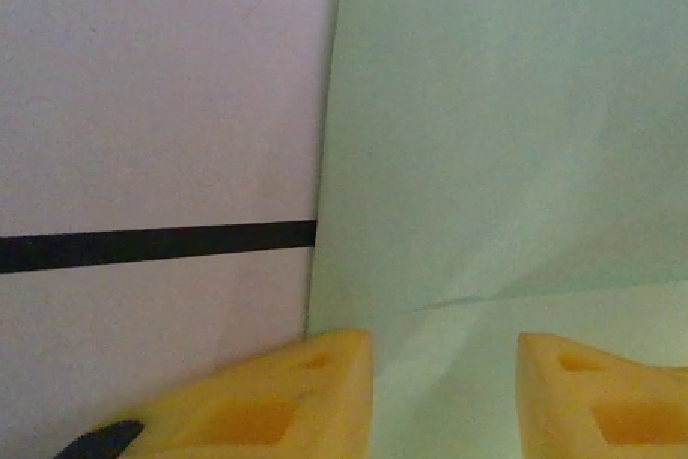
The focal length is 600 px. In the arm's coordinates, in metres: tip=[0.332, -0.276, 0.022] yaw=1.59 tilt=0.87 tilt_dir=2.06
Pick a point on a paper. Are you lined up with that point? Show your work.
Paper: at (526, 80)
Spot straight below the gripper: (387, 336)
Offset right in the picture ~ 0.038 m
Offset up in the picture ~ 0.044 m
Picture right, in the arm's axes = (cos(yaw), sin(yaw)) = (cos(1.59), sin(1.59)) = (-0.019, 1.000)
Picture up, in the arm's axes = (-sin(yaw), cos(yaw)) = (-1.000, -0.019)
Move = offset right * picture right + offset up * picture up = 0.038 * (-0.019, 1.000) + 0.044 * (-1.000, -0.019) = (-0.045, 0.037) m
Goal = tip + move = (0.332, -0.276) + (-0.045, 0.037) = (0.287, -0.239) m
Distance to move = sqrt((-0.045)**2 + 0.037**2) = 0.058 m
Lined up (within 0.02 m)? 0.058 >= 0.02, so no
